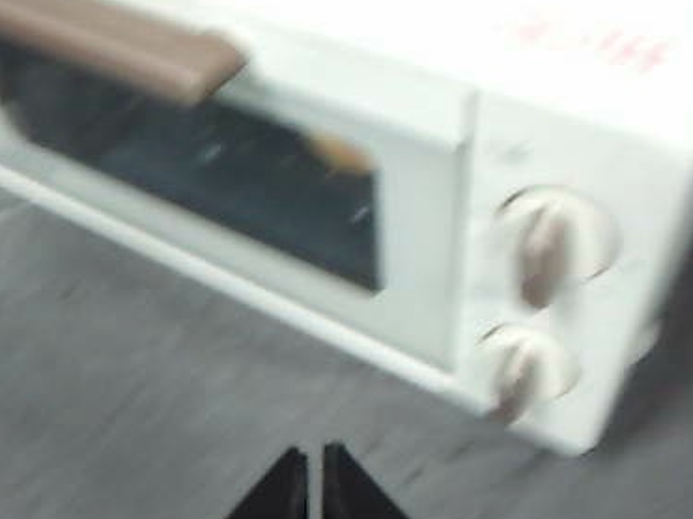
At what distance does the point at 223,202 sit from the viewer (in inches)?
15.67

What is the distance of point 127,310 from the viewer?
0.455m

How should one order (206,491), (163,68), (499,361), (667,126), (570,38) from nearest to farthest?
(667,126)
(570,38)
(163,68)
(499,361)
(206,491)

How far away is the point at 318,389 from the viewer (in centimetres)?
41.7

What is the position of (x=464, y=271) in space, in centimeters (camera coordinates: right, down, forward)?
(4.3, 0.4, 30.9)

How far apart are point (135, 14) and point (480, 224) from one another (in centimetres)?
14.2

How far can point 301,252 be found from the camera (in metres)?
0.378

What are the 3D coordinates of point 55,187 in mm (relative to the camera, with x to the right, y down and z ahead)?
(-166, -41, 475)

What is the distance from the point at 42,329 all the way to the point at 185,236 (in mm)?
97

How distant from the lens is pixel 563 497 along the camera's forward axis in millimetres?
376

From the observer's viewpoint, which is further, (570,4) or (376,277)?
(376,277)

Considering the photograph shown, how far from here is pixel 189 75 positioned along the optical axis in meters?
0.271

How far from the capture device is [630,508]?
371 mm

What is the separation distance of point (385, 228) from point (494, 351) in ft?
0.211

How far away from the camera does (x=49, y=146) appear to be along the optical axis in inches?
17.72

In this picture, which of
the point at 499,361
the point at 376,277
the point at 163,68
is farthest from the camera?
the point at 376,277

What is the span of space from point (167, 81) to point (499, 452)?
0.228 meters

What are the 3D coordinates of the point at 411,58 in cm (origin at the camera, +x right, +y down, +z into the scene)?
(1.9, -5.9, 25.1)

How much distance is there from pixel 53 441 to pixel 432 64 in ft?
0.901

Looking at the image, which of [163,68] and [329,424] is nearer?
[163,68]

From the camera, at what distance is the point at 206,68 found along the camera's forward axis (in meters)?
0.274

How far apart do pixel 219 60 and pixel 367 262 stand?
0.365ft
